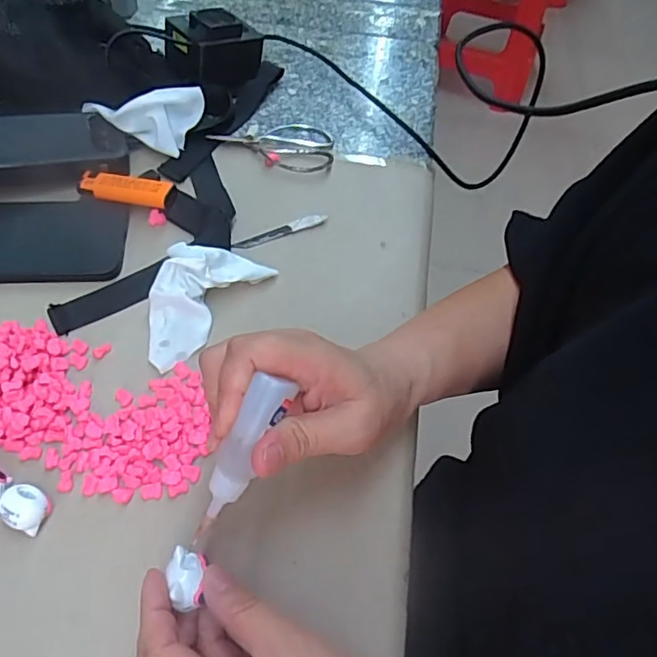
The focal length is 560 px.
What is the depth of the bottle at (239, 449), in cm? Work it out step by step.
Edge pixels: (279, 377), (193, 549)
Physical span ~ 9.0 cm
Span in the image = sqrt((279 - 193)**2 + (549 - 377)**2) = 192 px
Distance from the camera = focal length * physical span / span in the image = 560 * 9.0 / 192 = 26.2 cm
